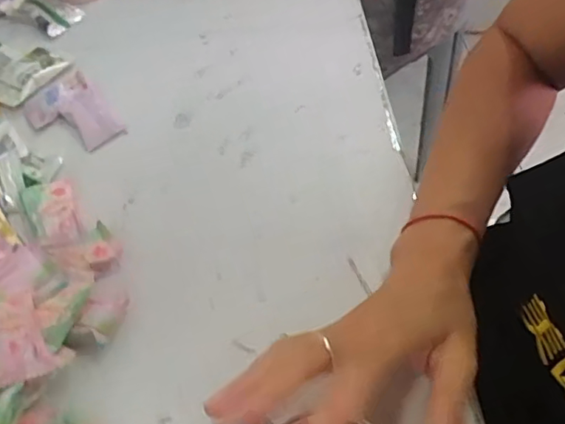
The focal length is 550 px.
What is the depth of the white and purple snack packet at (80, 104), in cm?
46.3
